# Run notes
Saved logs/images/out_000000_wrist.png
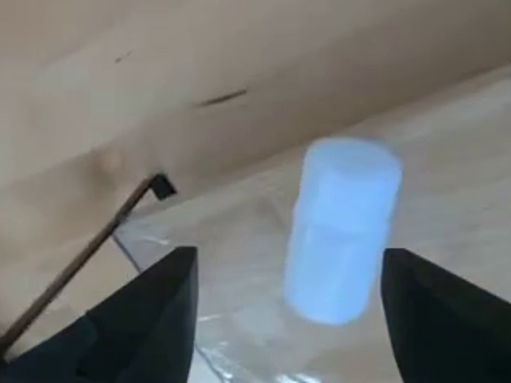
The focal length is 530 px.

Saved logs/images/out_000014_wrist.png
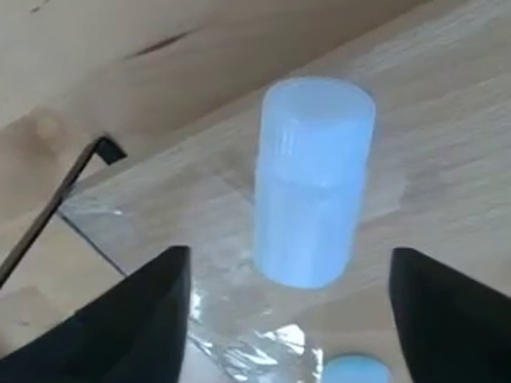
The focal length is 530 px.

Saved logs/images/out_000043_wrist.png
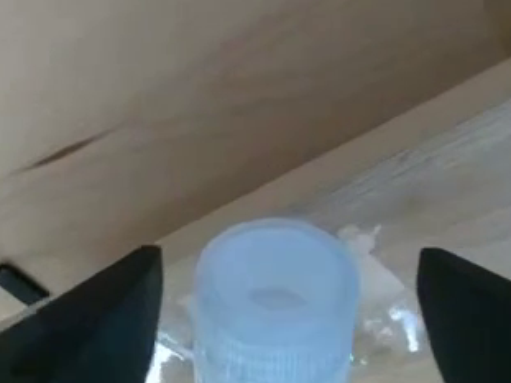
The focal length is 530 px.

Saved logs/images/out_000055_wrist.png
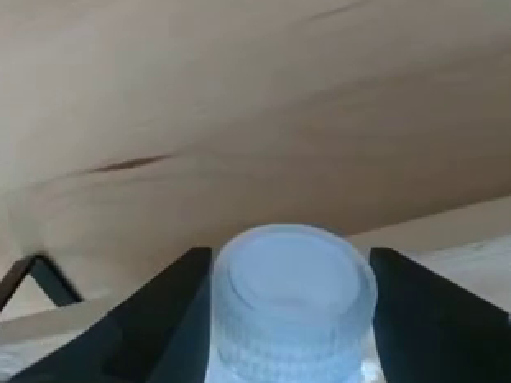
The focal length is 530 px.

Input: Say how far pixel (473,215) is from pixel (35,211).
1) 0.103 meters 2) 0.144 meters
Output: 2)
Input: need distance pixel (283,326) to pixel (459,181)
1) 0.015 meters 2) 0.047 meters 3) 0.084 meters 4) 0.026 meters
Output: 3)
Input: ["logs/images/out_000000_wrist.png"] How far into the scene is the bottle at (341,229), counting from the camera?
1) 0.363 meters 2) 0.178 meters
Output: 2)
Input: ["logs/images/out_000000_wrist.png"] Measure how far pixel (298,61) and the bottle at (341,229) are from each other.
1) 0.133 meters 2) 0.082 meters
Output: 2)
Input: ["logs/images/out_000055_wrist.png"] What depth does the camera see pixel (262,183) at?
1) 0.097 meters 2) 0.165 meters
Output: 2)
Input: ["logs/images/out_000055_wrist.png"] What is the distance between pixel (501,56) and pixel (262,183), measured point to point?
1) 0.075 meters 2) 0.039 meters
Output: 1)
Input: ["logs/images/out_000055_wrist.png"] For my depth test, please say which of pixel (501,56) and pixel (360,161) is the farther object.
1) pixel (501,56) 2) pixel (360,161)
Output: 2)
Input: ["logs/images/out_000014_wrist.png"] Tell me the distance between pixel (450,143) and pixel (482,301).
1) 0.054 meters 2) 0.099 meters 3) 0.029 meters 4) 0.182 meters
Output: 2)
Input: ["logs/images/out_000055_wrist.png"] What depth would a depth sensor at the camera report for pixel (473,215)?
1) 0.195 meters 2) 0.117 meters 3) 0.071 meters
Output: 2)
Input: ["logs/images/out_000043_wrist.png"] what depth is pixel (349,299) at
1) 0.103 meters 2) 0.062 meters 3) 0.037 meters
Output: 1)
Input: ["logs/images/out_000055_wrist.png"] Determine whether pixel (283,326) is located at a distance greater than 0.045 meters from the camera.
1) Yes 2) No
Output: 1)
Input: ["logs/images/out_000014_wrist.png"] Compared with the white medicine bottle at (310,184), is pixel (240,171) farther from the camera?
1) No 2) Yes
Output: 2)
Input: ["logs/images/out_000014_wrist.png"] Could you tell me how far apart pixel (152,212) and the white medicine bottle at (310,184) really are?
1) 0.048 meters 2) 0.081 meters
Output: 2)
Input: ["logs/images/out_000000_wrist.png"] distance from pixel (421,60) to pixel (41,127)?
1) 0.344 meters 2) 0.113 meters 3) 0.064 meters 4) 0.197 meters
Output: 4)
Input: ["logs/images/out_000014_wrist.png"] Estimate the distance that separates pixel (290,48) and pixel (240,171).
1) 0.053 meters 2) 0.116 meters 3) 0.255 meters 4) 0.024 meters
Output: 1)
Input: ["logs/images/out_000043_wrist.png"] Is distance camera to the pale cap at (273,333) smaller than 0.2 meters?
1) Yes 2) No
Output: 1)
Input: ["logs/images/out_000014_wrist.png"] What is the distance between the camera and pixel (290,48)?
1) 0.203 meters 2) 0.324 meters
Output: 1)
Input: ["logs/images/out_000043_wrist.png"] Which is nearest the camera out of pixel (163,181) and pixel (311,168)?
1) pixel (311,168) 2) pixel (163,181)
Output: 1)
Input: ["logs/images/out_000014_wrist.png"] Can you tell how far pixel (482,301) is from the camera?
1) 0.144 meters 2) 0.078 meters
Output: 2)
